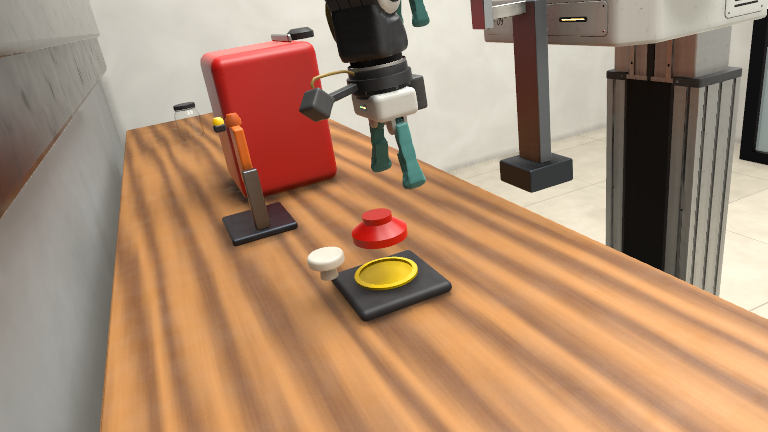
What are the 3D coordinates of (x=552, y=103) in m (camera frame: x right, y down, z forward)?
(1.135, -0.758, 3.697)

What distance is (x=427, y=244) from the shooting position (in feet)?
2.603

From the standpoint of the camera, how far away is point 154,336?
667 millimetres

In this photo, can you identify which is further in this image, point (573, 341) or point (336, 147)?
point (336, 147)

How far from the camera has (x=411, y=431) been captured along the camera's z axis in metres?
0.464

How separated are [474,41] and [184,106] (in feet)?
7.008

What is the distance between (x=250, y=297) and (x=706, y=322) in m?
0.526

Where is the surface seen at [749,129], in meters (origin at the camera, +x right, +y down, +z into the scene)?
(1.936, -0.458, 2.906)

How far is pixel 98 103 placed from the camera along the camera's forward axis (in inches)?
87.20

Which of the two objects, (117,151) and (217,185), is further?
(117,151)

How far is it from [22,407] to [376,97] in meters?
0.494

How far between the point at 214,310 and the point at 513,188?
2.584 meters

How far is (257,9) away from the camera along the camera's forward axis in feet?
9.161

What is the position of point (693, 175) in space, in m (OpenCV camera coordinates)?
(0.577, -0.076, 1.023)

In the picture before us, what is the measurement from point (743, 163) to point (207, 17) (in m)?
2.897

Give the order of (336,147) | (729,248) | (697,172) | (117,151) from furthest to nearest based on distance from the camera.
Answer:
(117,151)
(729,248)
(336,147)
(697,172)

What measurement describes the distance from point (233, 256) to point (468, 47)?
2.801 meters

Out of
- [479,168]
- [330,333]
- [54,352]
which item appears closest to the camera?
[330,333]

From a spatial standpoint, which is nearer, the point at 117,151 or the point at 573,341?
the point at 573,341

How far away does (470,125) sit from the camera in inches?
137.56

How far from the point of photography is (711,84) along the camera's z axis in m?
0.968

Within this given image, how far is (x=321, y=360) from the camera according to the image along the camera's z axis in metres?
0.574

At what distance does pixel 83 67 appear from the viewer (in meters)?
1.021
